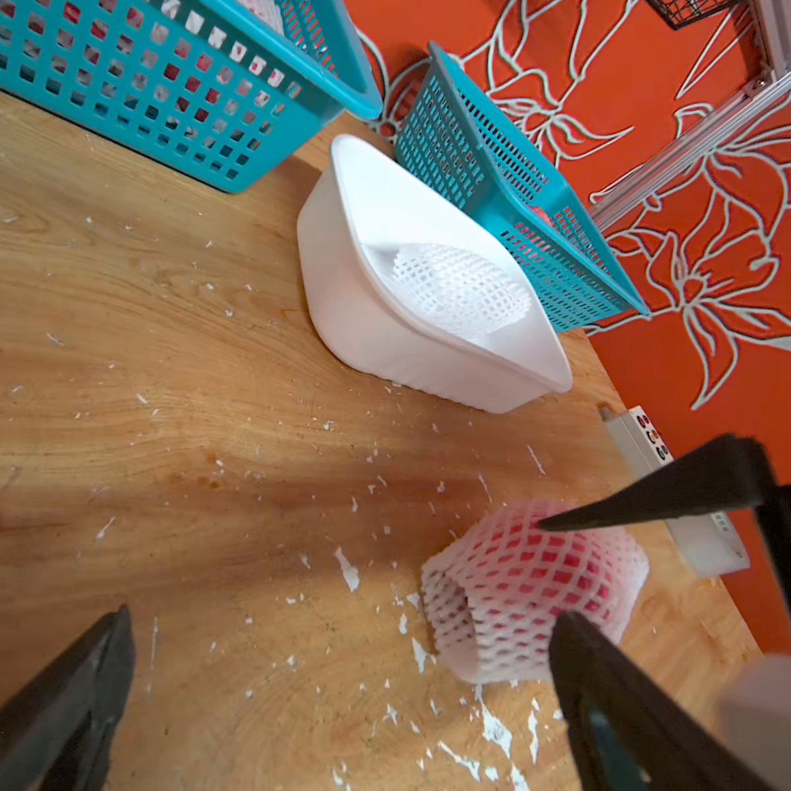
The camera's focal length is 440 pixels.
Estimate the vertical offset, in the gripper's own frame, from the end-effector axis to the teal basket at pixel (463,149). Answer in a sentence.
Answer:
You'd move 8.2 centimeters up.
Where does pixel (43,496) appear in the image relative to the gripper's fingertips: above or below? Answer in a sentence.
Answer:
In the image, pixel (43,496) is above the gripper's fingertips.
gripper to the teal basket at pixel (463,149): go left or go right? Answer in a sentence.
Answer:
I'm going with right.
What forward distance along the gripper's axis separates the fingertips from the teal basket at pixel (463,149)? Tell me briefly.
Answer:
About 41.0 centimeters along the axis.
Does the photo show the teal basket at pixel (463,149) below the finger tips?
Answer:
No.
